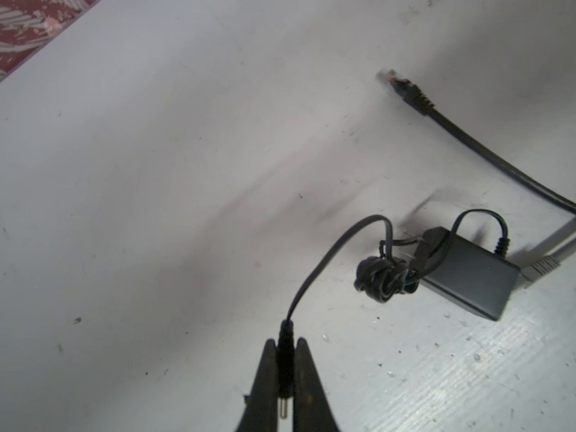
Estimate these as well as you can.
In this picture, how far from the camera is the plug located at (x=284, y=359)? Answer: I'd say 8.5cm.
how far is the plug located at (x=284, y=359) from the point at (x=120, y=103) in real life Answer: About 26.2cm, straight-line.
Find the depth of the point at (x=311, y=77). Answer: Close to 21.0cm.
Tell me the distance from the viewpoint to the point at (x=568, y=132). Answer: 17.9cm, roughly.
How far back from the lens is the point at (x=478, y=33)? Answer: Depth: 19.9cm.
